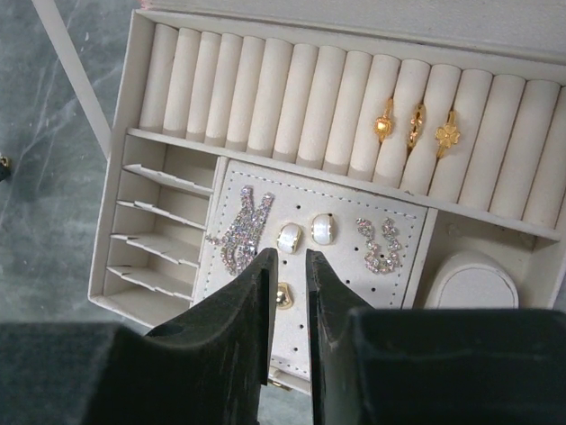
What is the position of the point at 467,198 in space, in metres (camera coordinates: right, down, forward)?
(0.082, -0.006, 0.169)

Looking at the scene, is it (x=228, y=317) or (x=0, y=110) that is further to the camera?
(x=0, y=110)

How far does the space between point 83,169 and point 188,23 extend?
18.9 centimetres

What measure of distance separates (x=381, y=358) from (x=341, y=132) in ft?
0.543

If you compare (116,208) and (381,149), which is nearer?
(381,149)

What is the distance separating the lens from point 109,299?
23.2 centimetres

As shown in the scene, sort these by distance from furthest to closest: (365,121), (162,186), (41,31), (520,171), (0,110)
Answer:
(0,110) > (41,31) > (162,186) > (365,121) > (520,171)

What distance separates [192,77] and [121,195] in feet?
0.255

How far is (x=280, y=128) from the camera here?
200 mm

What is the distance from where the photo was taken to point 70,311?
35.7 centimetres

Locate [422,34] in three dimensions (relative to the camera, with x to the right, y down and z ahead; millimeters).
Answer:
(59, -75, 160)

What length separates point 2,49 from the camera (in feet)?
1.199

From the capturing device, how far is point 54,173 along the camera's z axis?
353 mm

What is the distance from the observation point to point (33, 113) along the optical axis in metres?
0.357

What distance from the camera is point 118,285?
0.236 metres

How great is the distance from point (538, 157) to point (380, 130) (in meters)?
0.068

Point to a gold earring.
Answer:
[284, 295]

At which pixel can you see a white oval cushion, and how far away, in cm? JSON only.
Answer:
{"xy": [470, 284], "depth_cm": 15.6}

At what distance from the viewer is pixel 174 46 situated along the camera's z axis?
0.718 feet
